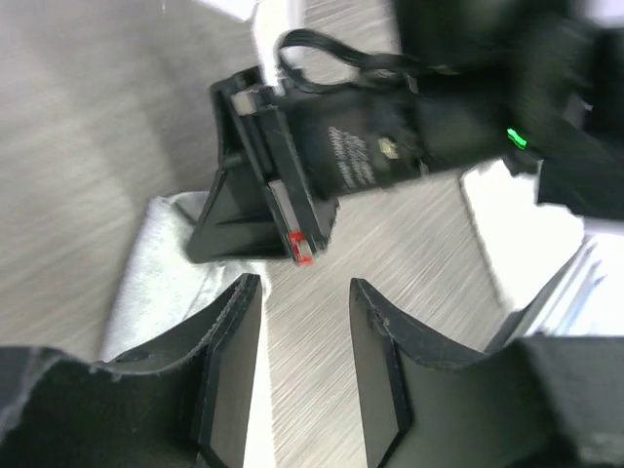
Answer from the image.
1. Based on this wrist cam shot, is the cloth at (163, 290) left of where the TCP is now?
Yes.
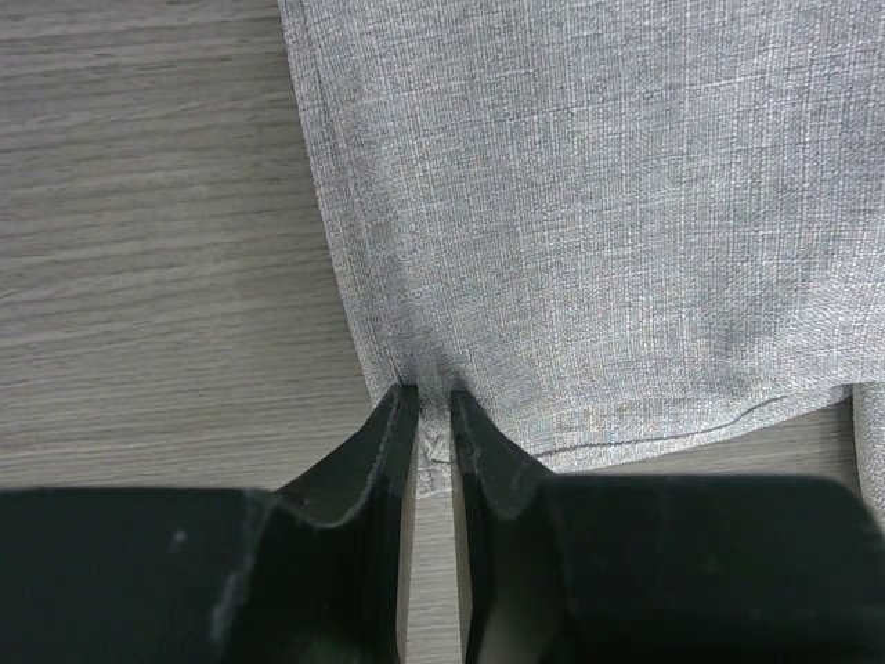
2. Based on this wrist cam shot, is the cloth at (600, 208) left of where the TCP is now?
No.
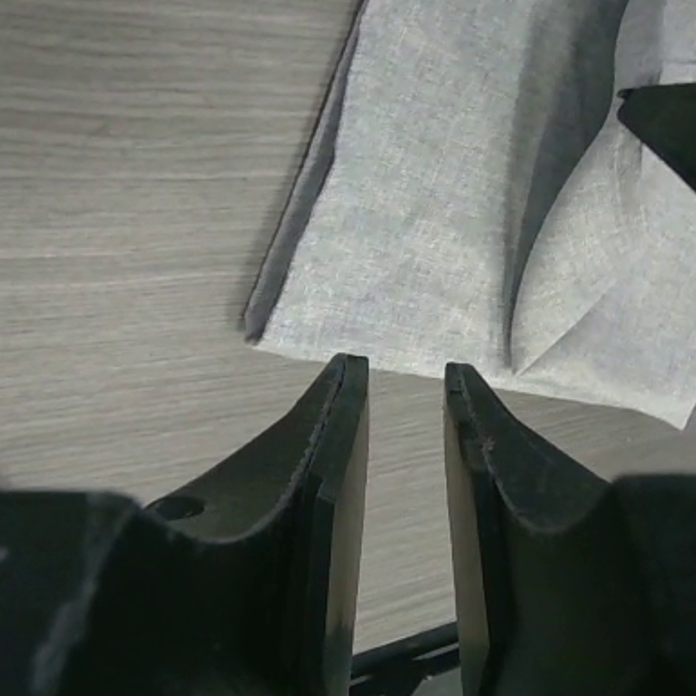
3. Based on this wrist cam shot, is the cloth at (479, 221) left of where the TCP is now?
No.
